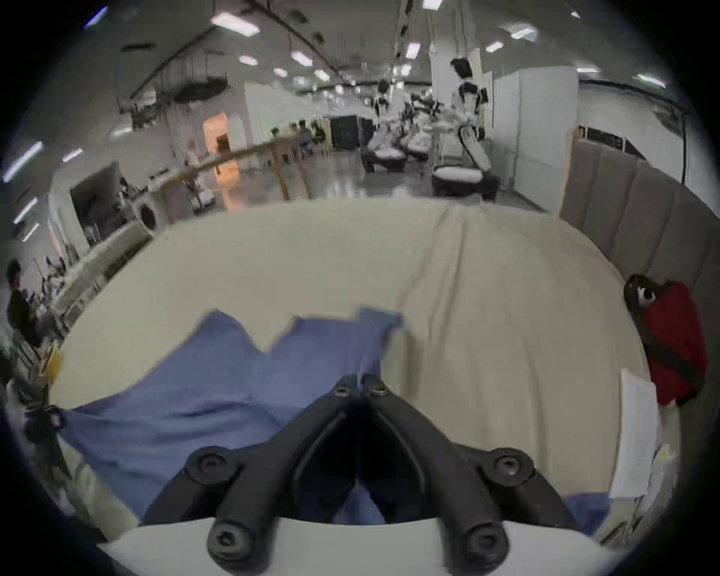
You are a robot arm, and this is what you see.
Question: What is the depth value of the spot at pixel (186, 395)? Say it as you would aloud.
Answer: eighteen centimetres

Question: Is the spot at pixel (500, 312) farther from the camera than the spot at pixel (417, 384)?
Answer: yep

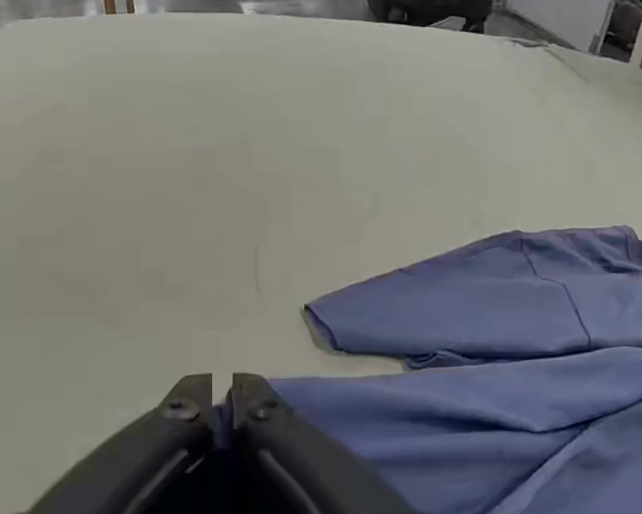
Question: What is the depth value of the spot at pixel (319, 1)? Say it as you would aloud.
Answer: two hundred forty-nine centimetres

Question: Is the spot at pixel (52, 419) farther from the camera than the spot at pixel (160, 155)?
Answer: nope

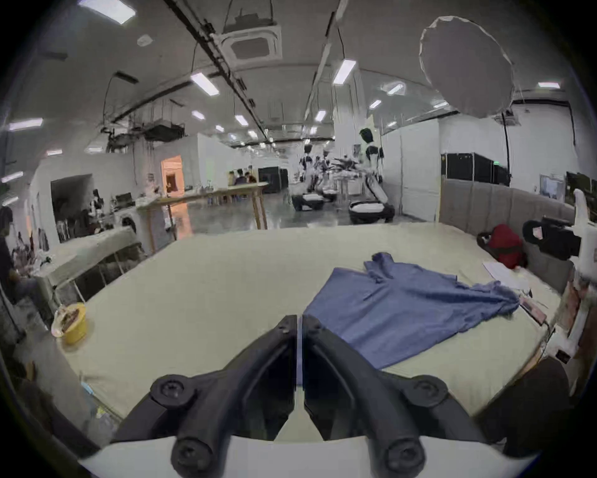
Question: What is the depth value of the spot at pixel (301, 270)? Say it as you would aloud.
Answer: sixty-five centimetres

Question: Is the spot at pixel (439, 130) farther from the camera than the spot at pixel (176, 136)?
Answer: nope

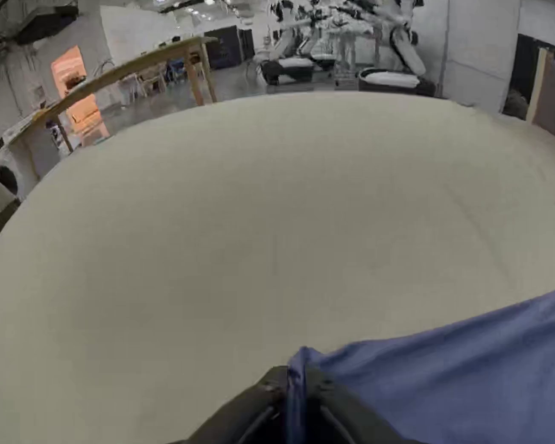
Question: What is the depth value of the spot at pixel (351, 285)? Say it as you would aloud.
Answer: seventeen centimetres

Question: Is the spot at pixel (276, 335) farther from the camera than the spot at pixel (372, 117)?
Answer: nope

